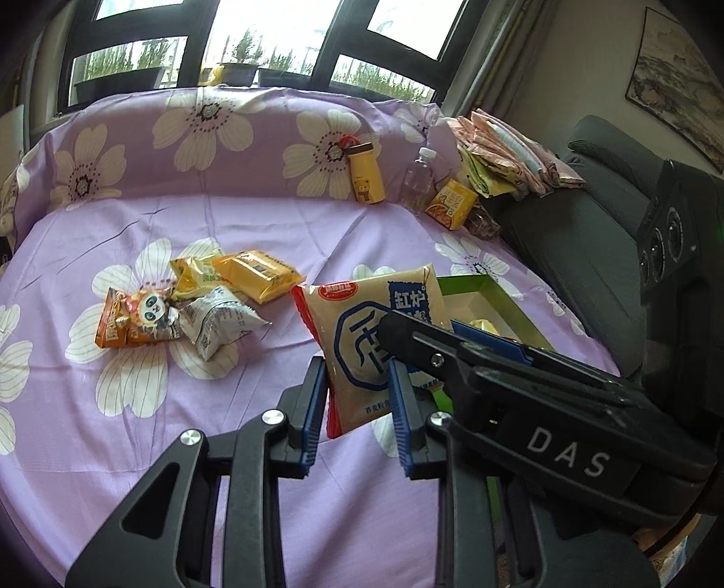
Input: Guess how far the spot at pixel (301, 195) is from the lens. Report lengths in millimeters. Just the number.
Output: 555
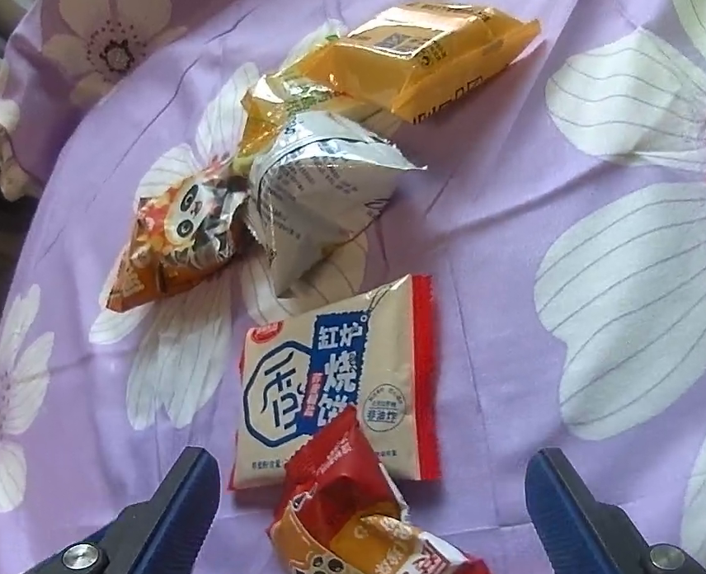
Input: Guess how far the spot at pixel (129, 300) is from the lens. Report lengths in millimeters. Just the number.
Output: 266
